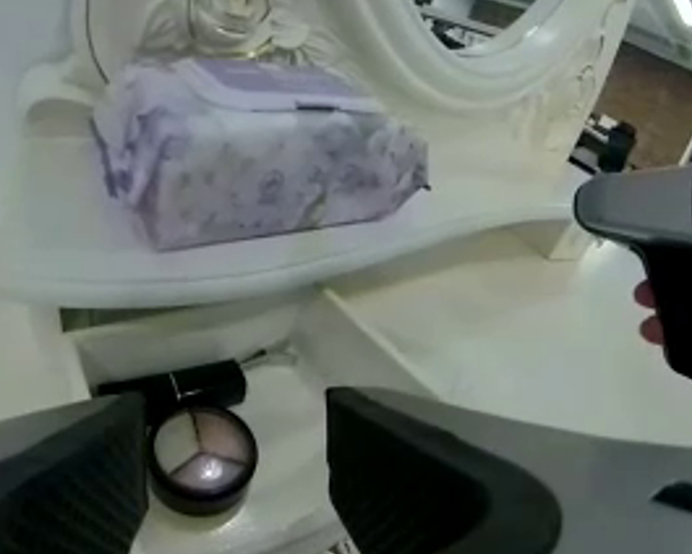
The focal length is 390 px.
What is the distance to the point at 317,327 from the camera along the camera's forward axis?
9.10 inches

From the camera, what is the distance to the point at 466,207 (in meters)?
0.31

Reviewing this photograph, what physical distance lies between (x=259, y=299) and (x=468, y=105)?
29.7 cm

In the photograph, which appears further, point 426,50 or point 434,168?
point 434,168

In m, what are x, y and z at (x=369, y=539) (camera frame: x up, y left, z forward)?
(-0.061, -0.008, 0.089)

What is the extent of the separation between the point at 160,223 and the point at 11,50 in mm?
167

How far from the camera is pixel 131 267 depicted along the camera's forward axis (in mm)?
140

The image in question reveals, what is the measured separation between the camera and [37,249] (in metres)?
0.12

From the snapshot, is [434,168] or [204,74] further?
[434,168]

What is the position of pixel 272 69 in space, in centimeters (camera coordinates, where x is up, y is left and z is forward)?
(10.4, 3.3, 17.8)

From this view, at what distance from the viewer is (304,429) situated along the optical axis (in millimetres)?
217

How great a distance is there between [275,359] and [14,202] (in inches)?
6.68

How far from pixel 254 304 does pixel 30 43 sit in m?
0.21

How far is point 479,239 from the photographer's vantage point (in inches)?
19.46

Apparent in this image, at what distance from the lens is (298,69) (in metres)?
0.19

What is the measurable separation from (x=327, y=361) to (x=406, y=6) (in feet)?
0.82

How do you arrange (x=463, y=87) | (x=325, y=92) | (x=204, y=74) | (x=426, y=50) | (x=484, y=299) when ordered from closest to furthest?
(x=204, y=74), (x=325, y=92), (x=426, y=50), (x=463, y=87), (x=484, y=299)

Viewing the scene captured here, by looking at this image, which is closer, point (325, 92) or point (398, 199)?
point (325, 92)

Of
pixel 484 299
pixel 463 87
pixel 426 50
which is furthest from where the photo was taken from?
pixel 484 299

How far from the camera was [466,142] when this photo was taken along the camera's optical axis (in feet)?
1.39

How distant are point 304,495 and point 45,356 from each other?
15.7cm

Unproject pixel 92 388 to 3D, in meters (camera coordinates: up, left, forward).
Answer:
(-0.058, 0.117, 0.164)

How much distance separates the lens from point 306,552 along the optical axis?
0.13 m
